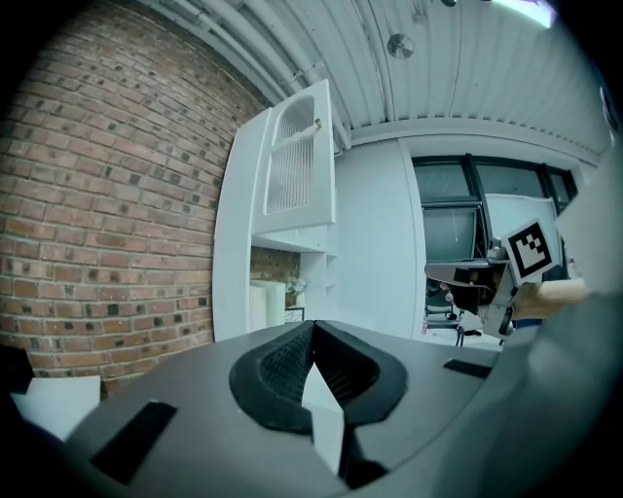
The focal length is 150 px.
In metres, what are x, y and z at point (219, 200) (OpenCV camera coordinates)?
(-0.473, -0.242, 0.656)

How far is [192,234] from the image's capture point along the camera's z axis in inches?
21.19

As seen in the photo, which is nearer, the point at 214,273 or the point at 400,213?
the point at 214,273

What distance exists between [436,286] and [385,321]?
1.236 m

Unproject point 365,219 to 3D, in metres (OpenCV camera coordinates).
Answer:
(0.565, -0.313, 1.506)

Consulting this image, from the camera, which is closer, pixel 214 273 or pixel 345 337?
pixel 345 337

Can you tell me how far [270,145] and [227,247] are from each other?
1.460 feet

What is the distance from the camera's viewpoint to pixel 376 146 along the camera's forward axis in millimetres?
1564

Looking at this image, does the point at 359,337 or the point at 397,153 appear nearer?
the point at 359,337

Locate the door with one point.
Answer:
(300,160)

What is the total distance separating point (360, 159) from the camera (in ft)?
5.319

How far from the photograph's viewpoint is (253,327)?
45.4 centimetres

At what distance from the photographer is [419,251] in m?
1.275

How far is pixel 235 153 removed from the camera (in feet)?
1.987

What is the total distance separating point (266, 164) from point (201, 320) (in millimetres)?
729

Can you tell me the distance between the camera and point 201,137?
0.525 meters

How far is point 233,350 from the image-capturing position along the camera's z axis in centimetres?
6.5

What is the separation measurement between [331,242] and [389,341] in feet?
4.268
